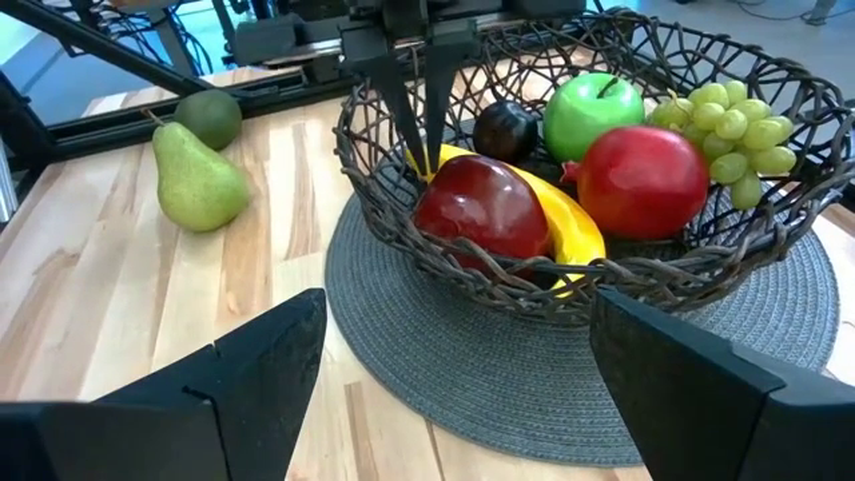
Can you confirm the small dark fruit located at <506, 130> lies to the right of the end effector?
a: No
b: Yes
b
Robot self-check: advance 55 centimetres in gripper direction; still short of the small dark fruit located at <506, 130>?
a: No
b: Yes
a
